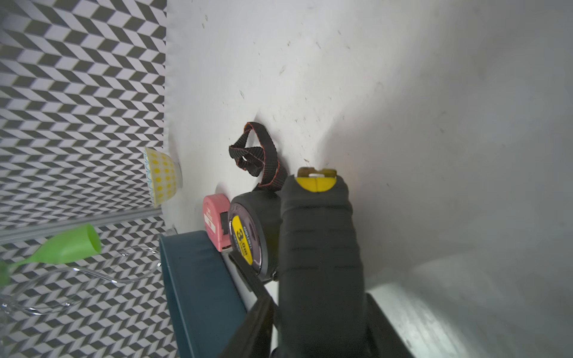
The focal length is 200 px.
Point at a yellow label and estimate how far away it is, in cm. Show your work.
Location: (237, 225)
Endpoints: (233, 217), (250, 264)
Size in pixels = √((250 − 233)² + (264 − 217)²) = 50 px
Physical size ≈ 3.2 cm
Distance from the camera = focal length × physical size / size in pixels = 200 × 3.2 / 50 = 12.8 cm
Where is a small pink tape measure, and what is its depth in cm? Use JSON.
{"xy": [215, 203], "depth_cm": 22.9}
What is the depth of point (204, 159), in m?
0.287
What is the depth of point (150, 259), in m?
0.716
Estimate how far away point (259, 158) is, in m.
0.158
